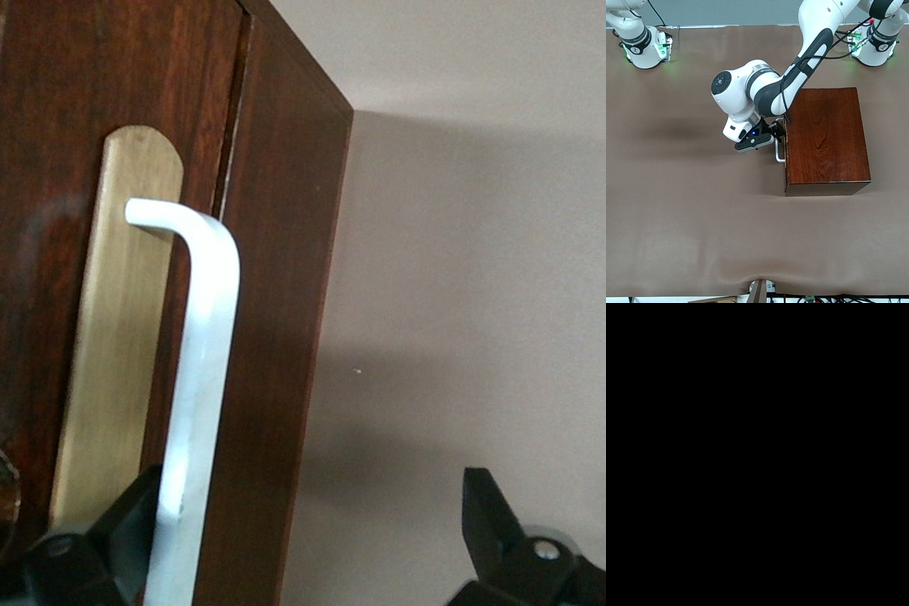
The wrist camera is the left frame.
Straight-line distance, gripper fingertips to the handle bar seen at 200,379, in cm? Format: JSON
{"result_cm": 6.7}
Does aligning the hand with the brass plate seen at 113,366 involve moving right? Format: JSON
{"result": false}
